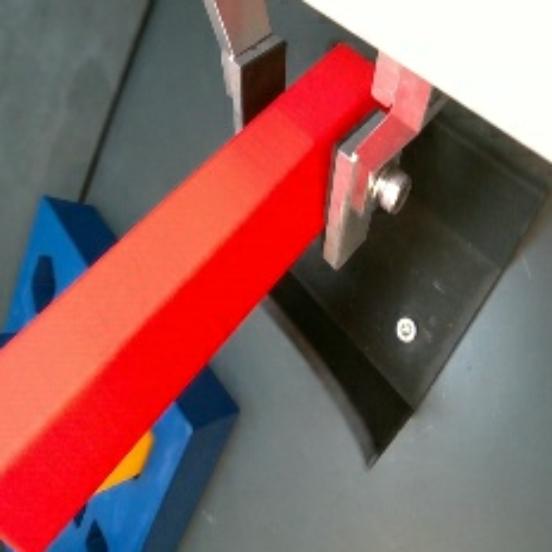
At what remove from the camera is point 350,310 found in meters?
0.222

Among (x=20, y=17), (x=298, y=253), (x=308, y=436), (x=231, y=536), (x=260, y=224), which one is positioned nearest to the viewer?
(x=260, y=224)

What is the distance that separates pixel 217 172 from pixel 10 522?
0.305ft

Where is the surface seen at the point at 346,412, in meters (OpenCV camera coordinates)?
(0.031, 0.045, 0.164)

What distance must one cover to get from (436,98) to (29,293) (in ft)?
1.177

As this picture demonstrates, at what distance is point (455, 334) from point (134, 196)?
0.277m

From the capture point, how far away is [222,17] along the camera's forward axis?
12.9cm

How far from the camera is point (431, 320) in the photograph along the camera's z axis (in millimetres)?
199

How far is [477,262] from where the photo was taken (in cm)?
18.9

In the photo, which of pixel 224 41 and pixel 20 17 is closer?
pixel 224 41

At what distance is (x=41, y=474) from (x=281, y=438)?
175 millimetres

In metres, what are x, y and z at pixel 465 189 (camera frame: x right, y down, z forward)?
(0.090, -0.031, 0.176)

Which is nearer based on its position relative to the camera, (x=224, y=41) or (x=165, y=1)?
(x=224, y=41)

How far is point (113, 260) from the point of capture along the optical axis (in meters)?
0.111

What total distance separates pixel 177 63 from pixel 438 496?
1.006 ft

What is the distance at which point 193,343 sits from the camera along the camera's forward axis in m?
0.120

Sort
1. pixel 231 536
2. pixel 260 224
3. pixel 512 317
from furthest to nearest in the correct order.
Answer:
pixel 231 536, pixel 512 317, pixel 260 224

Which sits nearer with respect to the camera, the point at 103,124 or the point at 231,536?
the point at 231,536

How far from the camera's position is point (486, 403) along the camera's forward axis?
0.624 feet

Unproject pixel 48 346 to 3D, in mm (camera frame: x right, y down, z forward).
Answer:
(-62, 14, 100)

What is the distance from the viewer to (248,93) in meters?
0.144

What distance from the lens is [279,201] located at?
12.6 centimetres

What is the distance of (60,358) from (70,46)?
1.025 ft
